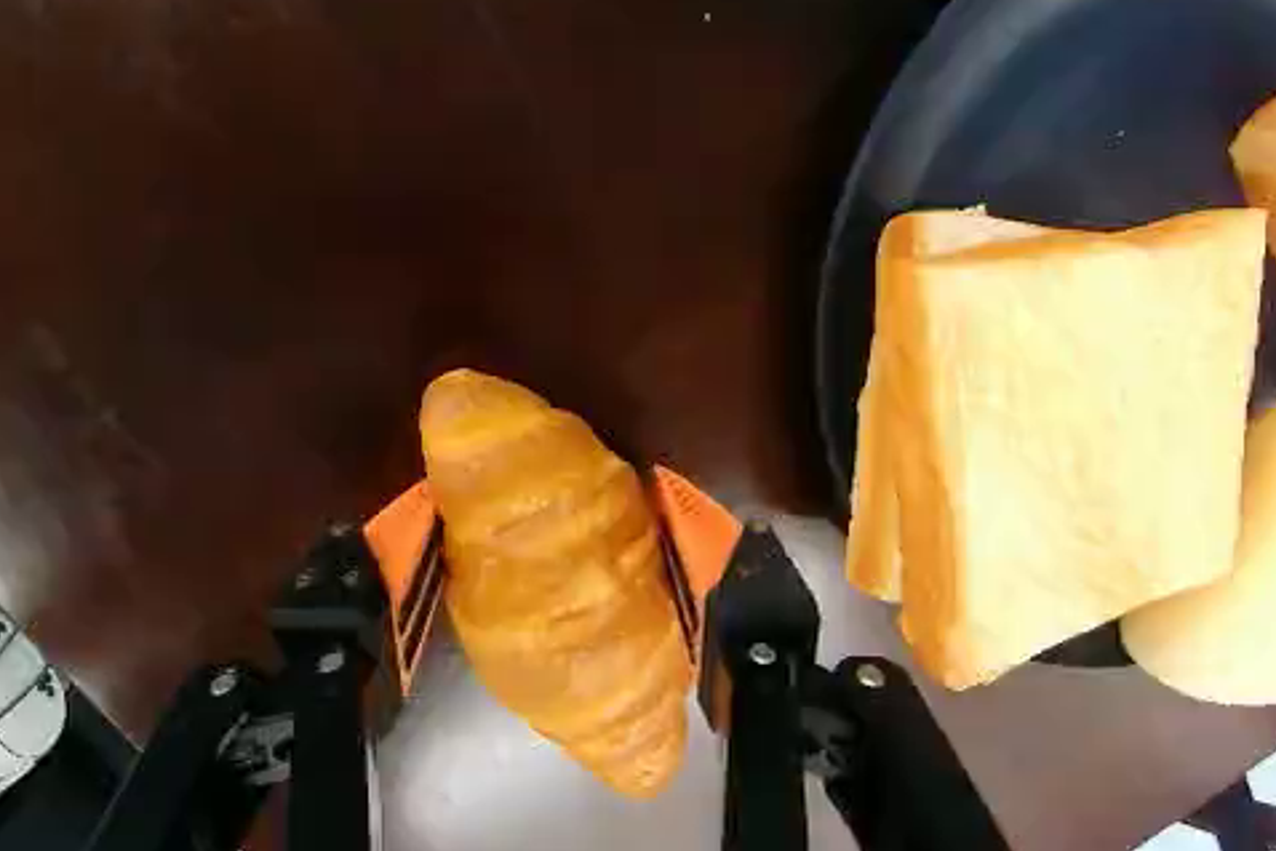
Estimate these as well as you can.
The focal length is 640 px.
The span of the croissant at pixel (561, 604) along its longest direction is 12 centimeters.
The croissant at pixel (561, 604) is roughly 6 centimeters across.
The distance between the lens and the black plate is 19 centimeters.
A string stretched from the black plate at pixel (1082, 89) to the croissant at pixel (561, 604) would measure 21 centimeters.
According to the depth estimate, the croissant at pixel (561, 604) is 16 centimeters from the camera.
